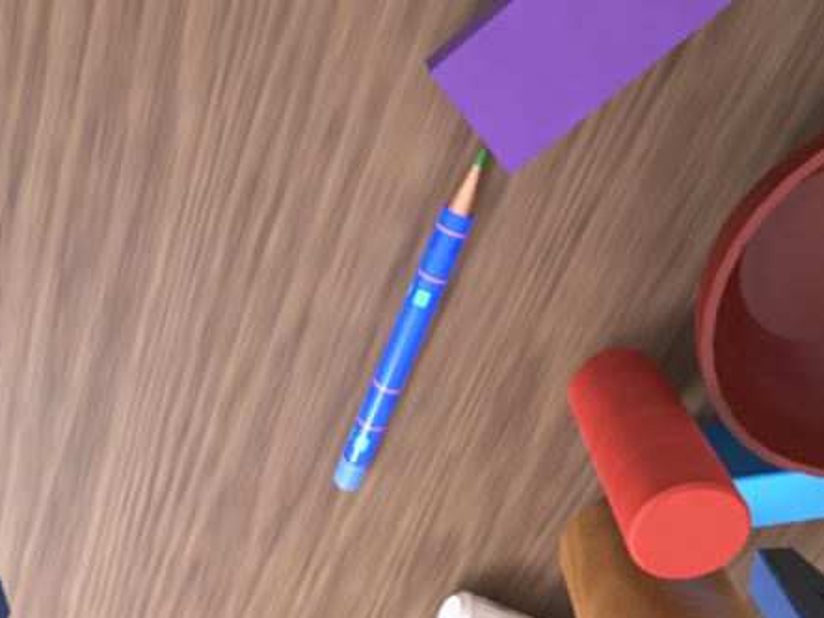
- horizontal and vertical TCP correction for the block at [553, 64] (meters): right by 0.041, then up by 0.053
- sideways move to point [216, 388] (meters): left by 0.055
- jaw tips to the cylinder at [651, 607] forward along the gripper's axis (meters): 0.094
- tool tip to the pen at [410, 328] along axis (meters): 0.133
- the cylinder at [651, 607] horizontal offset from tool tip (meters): right by 0.077
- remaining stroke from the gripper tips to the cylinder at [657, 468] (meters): 0.083
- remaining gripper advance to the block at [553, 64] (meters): 0.119
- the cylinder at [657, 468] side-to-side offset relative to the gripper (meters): right by 0.068
